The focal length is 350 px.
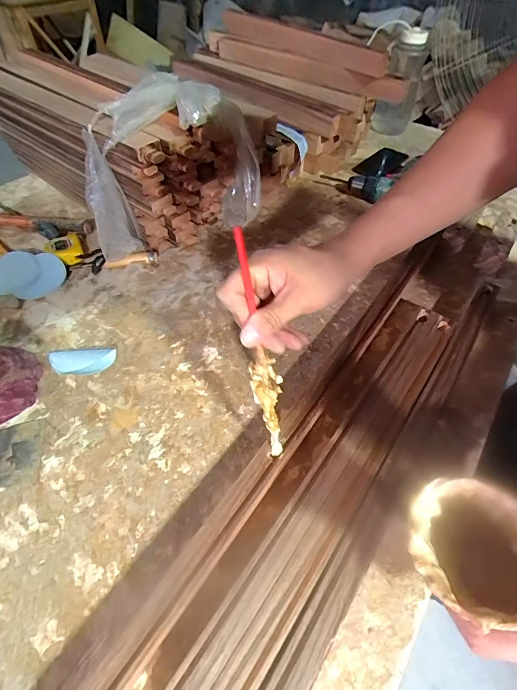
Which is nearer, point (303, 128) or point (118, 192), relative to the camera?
point (118, 192)

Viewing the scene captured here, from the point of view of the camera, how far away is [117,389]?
507 mm

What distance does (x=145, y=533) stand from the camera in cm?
39.5

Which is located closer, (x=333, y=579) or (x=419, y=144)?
(x=333, y=579)

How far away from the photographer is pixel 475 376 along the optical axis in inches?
20.65

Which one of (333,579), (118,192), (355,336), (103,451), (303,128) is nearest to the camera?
(333,579)

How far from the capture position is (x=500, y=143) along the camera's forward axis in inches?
12.70

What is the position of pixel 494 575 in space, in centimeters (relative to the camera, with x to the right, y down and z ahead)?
(19.2, 18.8, 28.9)

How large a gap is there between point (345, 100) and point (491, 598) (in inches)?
38.82

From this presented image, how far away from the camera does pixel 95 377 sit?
51.7 centimetres

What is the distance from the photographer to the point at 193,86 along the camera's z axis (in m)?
0.54

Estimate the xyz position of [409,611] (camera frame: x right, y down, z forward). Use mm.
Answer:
(152, 268, 357)

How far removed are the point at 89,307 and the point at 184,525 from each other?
393mm

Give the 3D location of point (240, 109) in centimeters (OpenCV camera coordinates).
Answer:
(-3.2, -42.9, 64.5)

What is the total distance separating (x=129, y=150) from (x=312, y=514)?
21.62 inches

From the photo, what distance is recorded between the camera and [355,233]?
0.33 m

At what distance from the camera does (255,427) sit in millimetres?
478

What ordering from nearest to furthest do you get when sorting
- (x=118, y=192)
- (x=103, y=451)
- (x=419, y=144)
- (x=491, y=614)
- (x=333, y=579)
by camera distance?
(x=491, y=614), (x=333, y=579), (x=103, y=451), (x=118, y=192), (x=419, y=144)

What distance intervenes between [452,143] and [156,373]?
447 millimetres

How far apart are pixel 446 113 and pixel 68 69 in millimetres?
1489

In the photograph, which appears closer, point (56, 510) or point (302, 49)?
point (56, 510)

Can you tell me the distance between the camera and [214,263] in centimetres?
66.9

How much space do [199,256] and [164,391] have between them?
0.966ft
